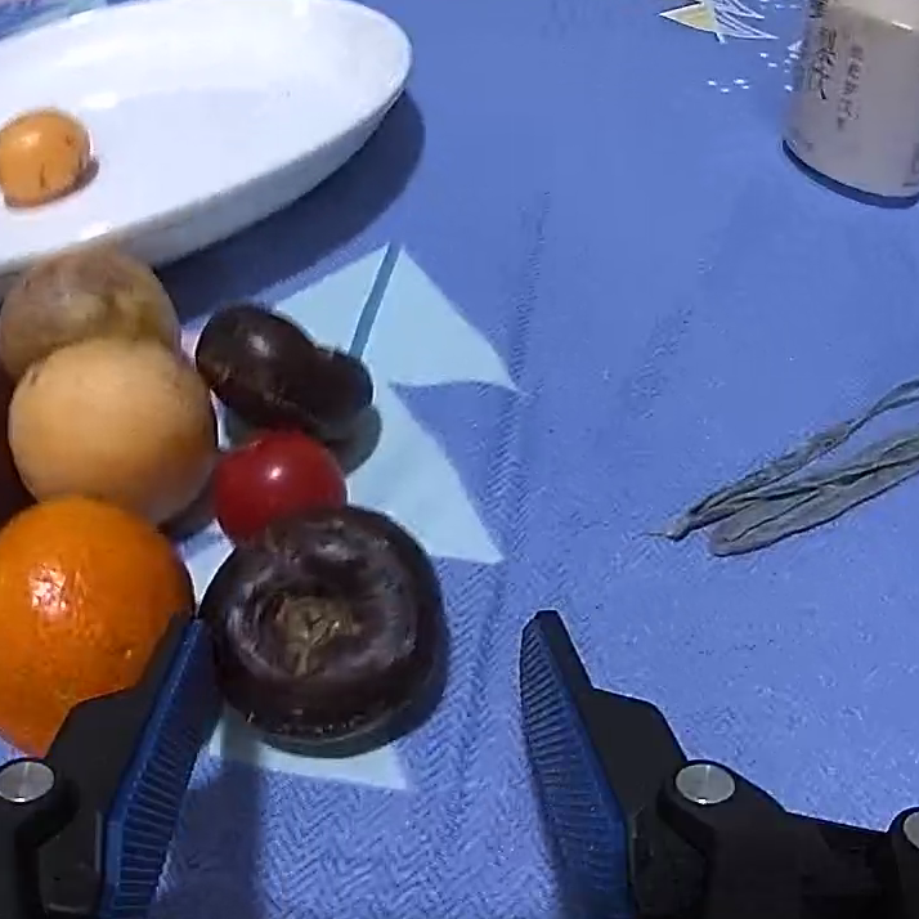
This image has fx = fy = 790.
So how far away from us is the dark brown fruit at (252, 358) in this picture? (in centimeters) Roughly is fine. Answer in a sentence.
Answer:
The dark brown fruit at (252, 358) is at a depth of 16 cm.
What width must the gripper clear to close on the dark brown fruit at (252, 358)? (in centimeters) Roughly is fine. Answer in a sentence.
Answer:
In reality, the dark brown fruit at (252, 358) is 2 cm wide.
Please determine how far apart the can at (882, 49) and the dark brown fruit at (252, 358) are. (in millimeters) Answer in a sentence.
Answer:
distance from the can at (882, 49) to the dark brown fruit at (252, 358) is roughly 241 mm
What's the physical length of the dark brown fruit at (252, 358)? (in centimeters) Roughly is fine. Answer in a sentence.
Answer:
Measured end to end, the dark brown fruit at (252, 358) is approximately 4 cm.
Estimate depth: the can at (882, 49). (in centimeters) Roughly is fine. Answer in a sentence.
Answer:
The depth of the can at (882, 49) is 21 cm.
